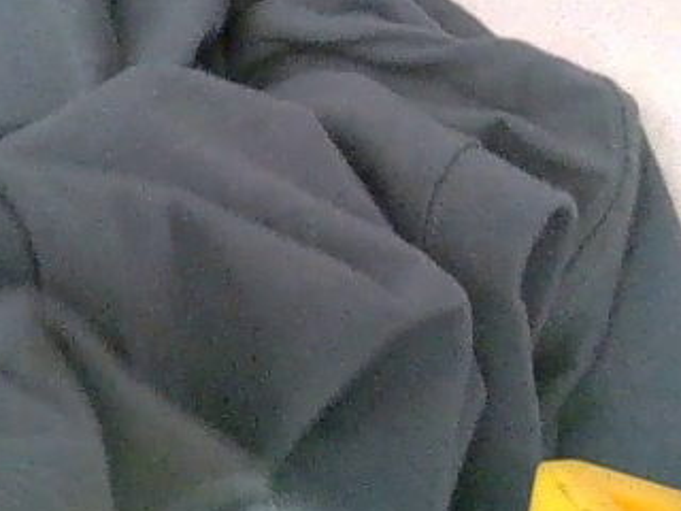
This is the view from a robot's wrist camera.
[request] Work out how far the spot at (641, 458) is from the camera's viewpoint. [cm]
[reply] 19.3
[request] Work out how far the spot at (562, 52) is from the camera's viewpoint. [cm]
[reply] 21.9
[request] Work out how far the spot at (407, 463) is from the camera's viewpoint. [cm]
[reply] 15.0
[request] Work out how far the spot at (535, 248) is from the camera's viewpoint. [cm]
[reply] 17.5
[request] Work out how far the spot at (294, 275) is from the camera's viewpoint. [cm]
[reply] 13.8
